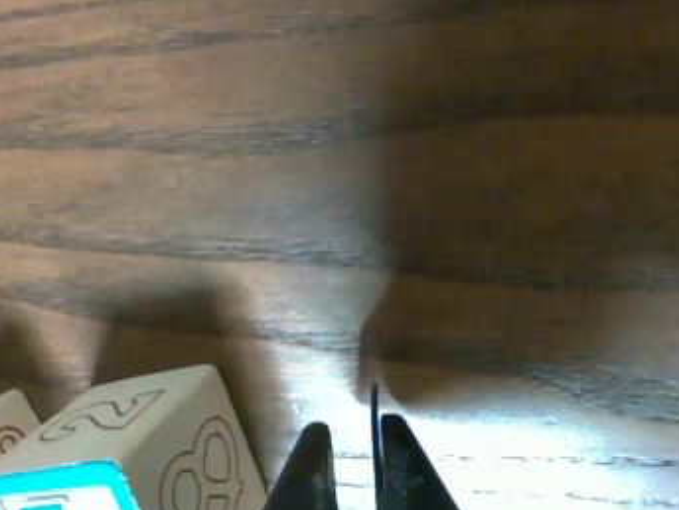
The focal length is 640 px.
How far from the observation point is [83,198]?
113 millimetres

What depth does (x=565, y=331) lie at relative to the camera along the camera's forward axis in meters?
0.10

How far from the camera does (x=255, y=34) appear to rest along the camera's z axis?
9.6cm

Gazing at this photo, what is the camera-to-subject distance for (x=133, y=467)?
0.299 ft

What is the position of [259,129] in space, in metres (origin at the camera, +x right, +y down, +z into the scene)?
(-0.013, -0.020, 0.100)

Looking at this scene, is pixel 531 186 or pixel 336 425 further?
pixel 336 425

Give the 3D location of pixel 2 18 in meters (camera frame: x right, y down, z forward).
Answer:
(-0.058, -0.040, 0.108)

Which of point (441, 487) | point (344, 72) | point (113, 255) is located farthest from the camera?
point (113, 255)

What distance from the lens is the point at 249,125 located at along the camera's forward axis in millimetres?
100

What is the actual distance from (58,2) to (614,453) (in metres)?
0.11

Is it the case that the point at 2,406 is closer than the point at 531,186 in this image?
No

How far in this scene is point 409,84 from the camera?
92mm

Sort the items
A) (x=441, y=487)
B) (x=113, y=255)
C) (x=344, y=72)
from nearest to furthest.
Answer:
(x=441, y=487), (x=344, y=72), (x=113, y=255)

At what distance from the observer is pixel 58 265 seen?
0.390 ft

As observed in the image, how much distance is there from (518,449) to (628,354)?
0.076 feet

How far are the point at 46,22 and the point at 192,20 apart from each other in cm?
2.7

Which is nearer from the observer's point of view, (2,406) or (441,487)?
(441,487)

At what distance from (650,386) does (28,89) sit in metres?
0.11

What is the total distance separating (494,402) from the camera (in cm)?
10.2

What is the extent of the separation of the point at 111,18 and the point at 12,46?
0.02 metres

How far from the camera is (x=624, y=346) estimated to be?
93 mm

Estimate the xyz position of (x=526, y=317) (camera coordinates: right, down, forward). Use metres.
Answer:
(0.028, 0.009, 0.096)

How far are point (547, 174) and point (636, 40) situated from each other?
0.067ft
